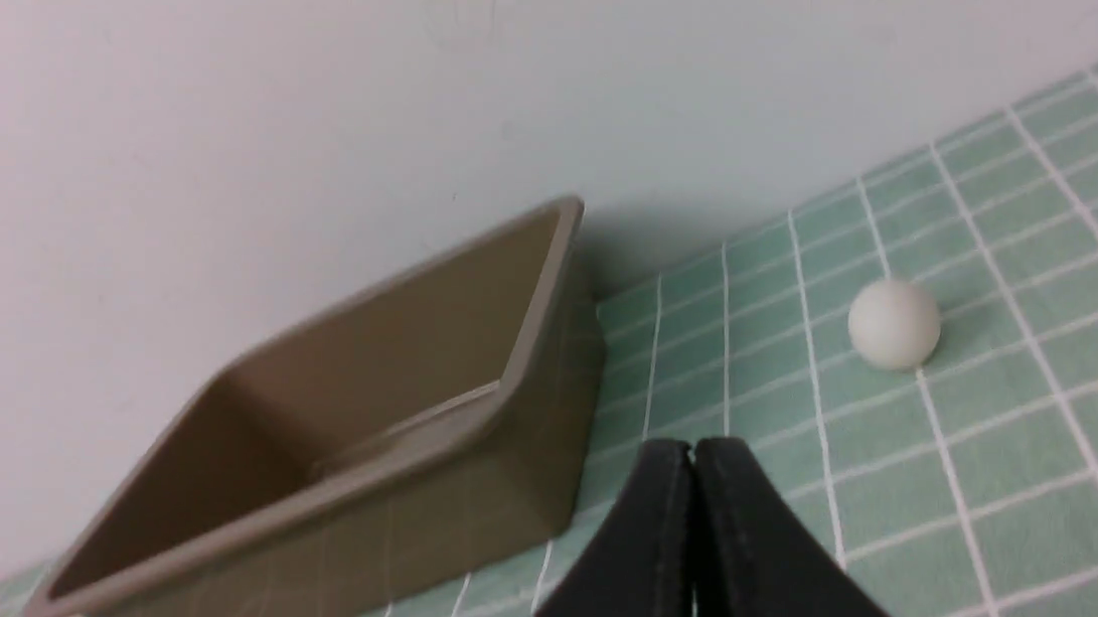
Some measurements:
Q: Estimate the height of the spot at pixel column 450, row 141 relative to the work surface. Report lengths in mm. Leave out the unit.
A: 148
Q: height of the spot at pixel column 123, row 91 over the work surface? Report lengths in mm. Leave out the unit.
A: 274
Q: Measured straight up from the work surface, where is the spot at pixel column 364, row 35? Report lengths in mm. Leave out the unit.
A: 229
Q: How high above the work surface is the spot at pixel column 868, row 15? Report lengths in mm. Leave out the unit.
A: 93
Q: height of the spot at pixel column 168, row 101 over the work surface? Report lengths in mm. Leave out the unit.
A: 255
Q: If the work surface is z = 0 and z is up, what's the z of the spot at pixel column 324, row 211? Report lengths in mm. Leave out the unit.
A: 147
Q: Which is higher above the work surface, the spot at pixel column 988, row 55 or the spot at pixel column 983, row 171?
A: spot at pixel column 988, row 55
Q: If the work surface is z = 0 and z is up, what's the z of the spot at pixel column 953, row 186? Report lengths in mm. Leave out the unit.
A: 0
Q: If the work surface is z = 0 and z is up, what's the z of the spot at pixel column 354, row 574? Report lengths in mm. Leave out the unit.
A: 32
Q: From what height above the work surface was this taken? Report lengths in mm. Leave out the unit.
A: 265
